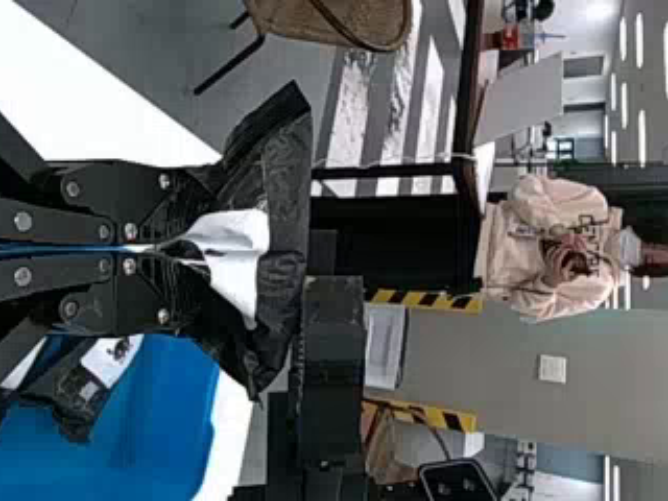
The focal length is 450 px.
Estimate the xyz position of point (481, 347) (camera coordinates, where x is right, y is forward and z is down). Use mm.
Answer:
(791, 2377, 521)

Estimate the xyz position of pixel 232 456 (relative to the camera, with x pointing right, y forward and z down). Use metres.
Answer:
(-0.149, 0.680, 0.306)

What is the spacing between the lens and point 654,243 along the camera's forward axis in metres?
1.412

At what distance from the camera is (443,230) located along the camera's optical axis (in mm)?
1735

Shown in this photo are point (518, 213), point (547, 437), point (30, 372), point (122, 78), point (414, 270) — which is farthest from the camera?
point (547, 437)

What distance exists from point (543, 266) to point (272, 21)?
1.181 m

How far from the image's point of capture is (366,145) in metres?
2.982

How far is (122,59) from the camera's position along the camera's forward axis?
139.2 centimetres

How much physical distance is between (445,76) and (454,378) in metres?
3.662

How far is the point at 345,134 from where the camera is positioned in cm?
270.4

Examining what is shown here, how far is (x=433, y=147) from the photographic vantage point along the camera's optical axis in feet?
14.584

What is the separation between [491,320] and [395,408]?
722mm

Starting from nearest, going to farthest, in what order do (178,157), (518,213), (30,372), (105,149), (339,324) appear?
1. (339,324)
2. (30,372)
3. (105,149)
4. (178,157)
5. (518,213)

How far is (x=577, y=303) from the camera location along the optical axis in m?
1.571

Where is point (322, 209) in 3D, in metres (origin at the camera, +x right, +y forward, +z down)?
(-0.044, 1.902, -0.171)

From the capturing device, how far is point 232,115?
1822mm

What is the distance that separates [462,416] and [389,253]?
109.8cm

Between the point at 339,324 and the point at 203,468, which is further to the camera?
the point at 203,468

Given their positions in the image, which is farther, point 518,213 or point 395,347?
point 395,347

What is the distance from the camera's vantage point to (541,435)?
2138 millimetres

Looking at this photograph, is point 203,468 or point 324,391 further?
point 203,468

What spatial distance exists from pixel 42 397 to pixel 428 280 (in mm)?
1526

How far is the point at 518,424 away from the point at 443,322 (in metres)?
0.642
